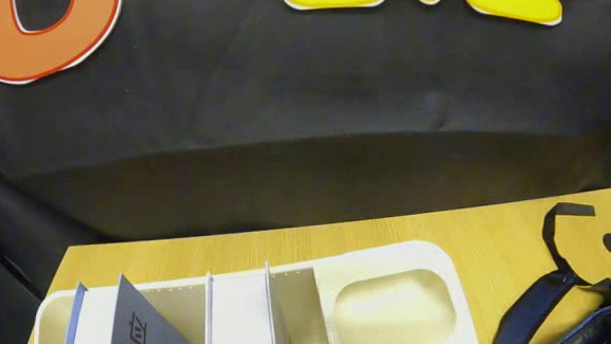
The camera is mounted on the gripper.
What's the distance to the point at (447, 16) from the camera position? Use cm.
31.6 centimetres
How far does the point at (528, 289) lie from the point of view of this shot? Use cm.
35.9 centimetres
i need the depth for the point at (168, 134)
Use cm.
38.2 centimetres
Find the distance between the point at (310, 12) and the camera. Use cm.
32.1 centimetres
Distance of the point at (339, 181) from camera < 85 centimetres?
yes
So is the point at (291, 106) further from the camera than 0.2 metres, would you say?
yes
